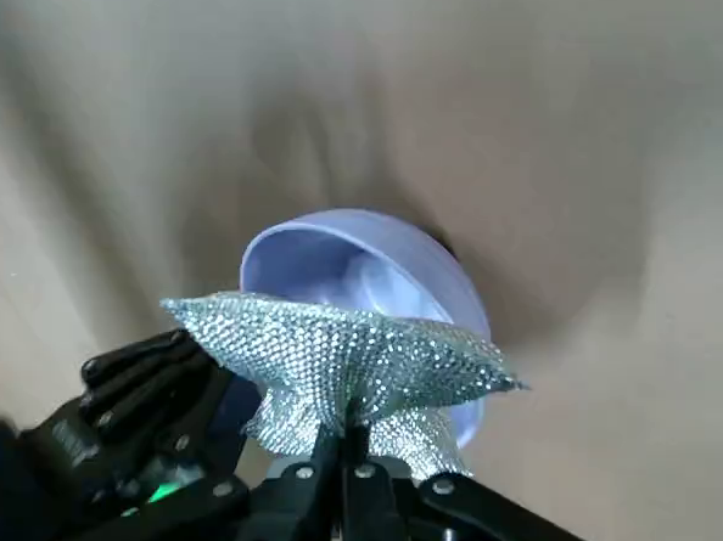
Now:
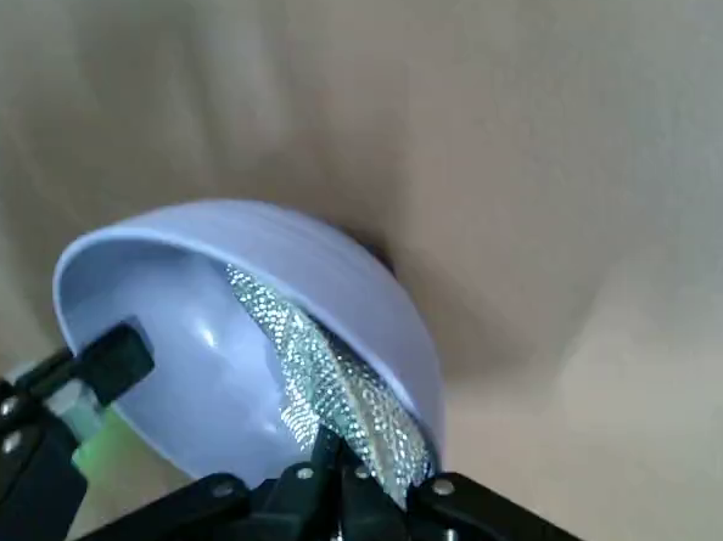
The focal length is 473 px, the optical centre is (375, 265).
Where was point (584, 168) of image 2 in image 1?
[575, 188]
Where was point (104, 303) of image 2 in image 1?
[269, 283]
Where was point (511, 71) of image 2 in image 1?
[522, 130]
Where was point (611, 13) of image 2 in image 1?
[577, 95]
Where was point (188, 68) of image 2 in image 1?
[321, 136]
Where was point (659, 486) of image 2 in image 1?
[671, 436]
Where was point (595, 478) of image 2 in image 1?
[620, 430]
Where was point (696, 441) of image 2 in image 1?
[692, 393]
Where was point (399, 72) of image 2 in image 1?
[453, 133]
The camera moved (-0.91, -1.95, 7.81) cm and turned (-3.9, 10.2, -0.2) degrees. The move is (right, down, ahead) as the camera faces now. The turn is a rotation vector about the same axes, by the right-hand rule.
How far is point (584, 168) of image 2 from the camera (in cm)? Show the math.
In image 1: (575, 188)
Lens distortion: small
Corrected for the turn = (575, 188) rotated by (3.9, -10.2, 0.2) degrees = (484, 160)
Shift in x = 484 - 584 = -100 px
Pixels from centre = 484 - 375 = 109 px
Depth = (focal length * move right - pixels from centre * move ahead) / shift = (473 * (-0.91) - 109 * 7.81) / (-100) = (-430.43 - 851.29) / (-100) = -1281.72 / (-100) = 12.8 cm
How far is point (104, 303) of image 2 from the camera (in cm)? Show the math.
In image 1: (269, 283)
Lens distortion: small
Corrected for the turn = (269, 283) rotated by (3.9, -10.2, 0.2) degrees = (176, 250)
Shift in x = 176 - 104 = 72 px
Pixels from centre = 176 - 375 = -199 px
Depth = (focal length * move right - pixels from centre * move ahead) / shift = (473 * (-0.91) - (-199) * 7.81) / 72 = (-430.43 - (-1554.19)) / 72 = 1123.76 / 72 = 15.6 cm
